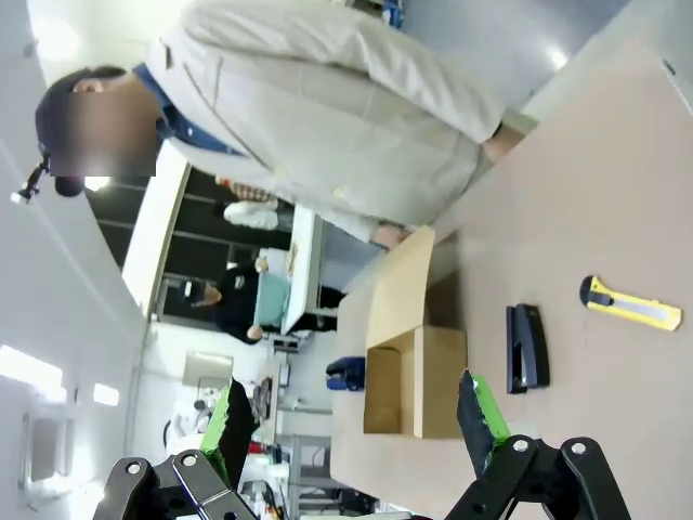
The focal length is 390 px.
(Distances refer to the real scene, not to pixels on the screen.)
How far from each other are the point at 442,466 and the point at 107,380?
427.1 cm

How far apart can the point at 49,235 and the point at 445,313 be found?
2.69 meters

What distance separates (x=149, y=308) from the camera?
5.56 meters

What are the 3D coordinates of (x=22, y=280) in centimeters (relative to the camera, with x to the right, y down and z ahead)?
(-201.0, 6.8, 186.5)

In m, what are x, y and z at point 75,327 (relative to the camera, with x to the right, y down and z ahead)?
(-2.304, 0.499, 2.792)

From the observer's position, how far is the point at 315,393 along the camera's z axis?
13.983 ft

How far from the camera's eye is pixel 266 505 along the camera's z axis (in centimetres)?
233.4

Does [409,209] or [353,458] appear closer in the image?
[409,209]

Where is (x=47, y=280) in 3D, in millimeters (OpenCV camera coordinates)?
(-2095, 77, 2214)

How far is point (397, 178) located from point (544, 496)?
675 mm

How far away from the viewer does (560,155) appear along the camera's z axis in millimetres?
482

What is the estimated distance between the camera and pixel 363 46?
0.54 m

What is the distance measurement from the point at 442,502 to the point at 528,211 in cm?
50.2

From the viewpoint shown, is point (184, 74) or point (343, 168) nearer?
point (184, 74)

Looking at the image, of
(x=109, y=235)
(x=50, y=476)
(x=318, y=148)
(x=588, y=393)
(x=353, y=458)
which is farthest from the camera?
(x=109, y=235)

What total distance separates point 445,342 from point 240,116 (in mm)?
506

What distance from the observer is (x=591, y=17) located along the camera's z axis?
118.8 cm

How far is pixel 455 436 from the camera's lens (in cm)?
56.9

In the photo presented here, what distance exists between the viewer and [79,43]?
9.556 ft

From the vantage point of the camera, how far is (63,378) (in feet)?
8.30

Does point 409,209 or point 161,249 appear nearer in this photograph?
point 409,209

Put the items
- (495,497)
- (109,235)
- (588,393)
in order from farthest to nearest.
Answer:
(109,235)
(588,393)
(495,497)

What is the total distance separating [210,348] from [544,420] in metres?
5.89
